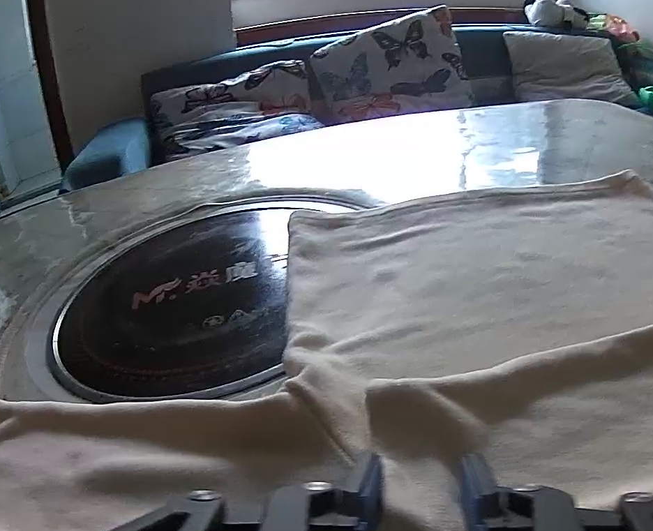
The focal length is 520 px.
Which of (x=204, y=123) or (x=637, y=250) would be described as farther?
(x=204, y=123)

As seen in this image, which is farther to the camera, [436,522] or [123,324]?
[123,324]

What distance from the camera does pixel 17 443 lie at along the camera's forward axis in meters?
0.209

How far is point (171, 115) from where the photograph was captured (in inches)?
70.89

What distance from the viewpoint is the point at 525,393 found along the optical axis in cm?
18.8

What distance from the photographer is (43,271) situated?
40.0cm

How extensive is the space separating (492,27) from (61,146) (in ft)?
6.365

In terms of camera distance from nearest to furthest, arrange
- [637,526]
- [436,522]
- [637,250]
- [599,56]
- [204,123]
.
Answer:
[637,526]
[436,522]
[637,250]
[204,123]
[599,56]

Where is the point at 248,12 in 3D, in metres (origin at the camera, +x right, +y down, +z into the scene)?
(-0.442, -1.300, 2.442)

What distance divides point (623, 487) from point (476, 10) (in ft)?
9.246

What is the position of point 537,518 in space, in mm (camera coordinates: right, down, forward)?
(39, 48, 84)

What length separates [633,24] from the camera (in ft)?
7.281

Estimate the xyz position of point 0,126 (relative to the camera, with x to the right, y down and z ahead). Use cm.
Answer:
(-254.7, -113.9, 334.0)

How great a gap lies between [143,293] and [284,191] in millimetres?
171

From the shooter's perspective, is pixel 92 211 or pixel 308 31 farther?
pixel 308 31

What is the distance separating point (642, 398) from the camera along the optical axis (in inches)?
7.01

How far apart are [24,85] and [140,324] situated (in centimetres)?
395.7

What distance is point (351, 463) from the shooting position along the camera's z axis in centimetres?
17.2

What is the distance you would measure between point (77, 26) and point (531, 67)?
1907 mm

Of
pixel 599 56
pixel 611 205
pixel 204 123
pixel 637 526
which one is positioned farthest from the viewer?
pixel 599 56

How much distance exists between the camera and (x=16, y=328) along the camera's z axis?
0.323m

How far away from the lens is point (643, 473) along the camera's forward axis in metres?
0.145

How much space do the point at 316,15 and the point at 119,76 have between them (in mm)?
1111
